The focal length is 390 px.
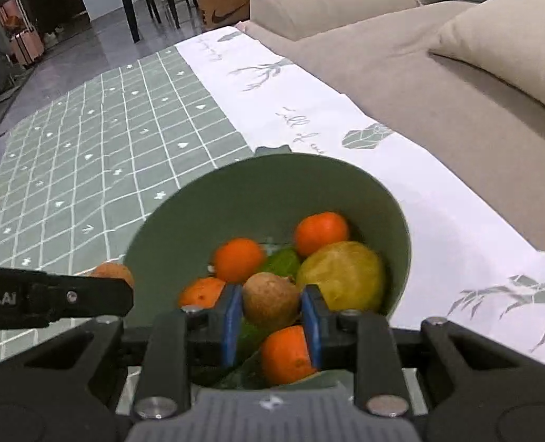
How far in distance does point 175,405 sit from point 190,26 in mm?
3016

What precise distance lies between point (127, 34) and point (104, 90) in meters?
2.757

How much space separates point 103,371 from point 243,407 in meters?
0.033

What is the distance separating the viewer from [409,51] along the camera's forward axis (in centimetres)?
56.9

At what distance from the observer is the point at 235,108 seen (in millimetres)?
563

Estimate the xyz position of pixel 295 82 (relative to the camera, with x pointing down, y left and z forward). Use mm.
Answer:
(-214, -36, 582)

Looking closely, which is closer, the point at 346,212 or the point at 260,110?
the point at 346,212

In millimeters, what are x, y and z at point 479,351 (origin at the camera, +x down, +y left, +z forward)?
(29, -45, 75)

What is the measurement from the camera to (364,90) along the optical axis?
521 millimetres

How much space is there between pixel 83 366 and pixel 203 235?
0.259m

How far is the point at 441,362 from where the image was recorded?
0.236 feet

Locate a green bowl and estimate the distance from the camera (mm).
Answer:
(279, 183), 320 mm

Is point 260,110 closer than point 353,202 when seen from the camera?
No

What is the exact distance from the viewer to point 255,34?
0.836 metres

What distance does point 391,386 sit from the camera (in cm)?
6.4

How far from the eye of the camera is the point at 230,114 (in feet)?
1.810

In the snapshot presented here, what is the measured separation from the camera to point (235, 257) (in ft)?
0.999

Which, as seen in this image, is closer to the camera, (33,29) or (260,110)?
(260,110)
